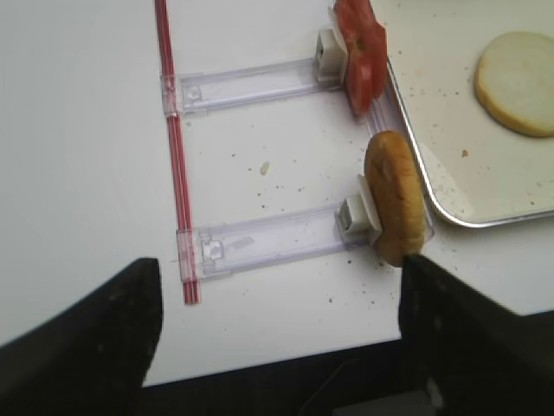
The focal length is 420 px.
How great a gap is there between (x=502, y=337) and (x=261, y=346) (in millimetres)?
243

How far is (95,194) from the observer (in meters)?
0.338

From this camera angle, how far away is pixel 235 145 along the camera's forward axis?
0.352 metres

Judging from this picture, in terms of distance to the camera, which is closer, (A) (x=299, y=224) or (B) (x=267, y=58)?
(A) (x=299, y=224)

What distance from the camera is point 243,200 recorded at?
0.335m

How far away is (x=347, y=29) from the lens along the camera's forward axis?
0.324 meters

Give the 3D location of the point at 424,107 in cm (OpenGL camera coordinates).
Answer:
(12.4, 6.8, -35.9)

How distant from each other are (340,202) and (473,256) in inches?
4.15

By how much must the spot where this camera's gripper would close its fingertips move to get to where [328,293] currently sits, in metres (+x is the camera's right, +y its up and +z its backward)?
(0.036, -0.049, -0.188)

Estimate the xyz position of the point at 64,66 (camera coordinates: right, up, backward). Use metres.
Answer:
(-0.190, 0.108, -0.381)

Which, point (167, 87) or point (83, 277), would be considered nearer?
point (83, 277)

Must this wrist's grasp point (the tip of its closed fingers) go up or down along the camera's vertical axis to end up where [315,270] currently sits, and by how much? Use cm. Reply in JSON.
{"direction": "down", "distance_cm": 3.3}

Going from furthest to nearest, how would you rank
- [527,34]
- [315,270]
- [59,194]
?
[527,34] > [59,194] > [315,270]

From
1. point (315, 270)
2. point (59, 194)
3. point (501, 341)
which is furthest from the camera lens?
point (59, 194)

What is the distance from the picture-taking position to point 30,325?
0.304 m

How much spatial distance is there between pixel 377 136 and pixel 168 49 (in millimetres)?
221

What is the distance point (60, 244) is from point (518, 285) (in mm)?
340

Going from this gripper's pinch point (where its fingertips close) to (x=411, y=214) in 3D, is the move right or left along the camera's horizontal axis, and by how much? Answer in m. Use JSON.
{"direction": "right", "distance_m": 0.073}

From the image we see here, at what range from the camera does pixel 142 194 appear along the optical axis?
33.7cm

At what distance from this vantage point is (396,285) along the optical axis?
0.311 meters

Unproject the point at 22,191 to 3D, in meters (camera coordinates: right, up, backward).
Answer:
(-0.203, -0.003, -0.340)

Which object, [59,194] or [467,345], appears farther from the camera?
[59,194]

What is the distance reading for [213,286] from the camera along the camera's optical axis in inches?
12.29

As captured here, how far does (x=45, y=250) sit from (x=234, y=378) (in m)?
0.170

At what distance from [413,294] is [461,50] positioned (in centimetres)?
33.5

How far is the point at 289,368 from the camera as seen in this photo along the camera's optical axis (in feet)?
0.970

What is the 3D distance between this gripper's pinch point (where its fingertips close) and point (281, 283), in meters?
0.196
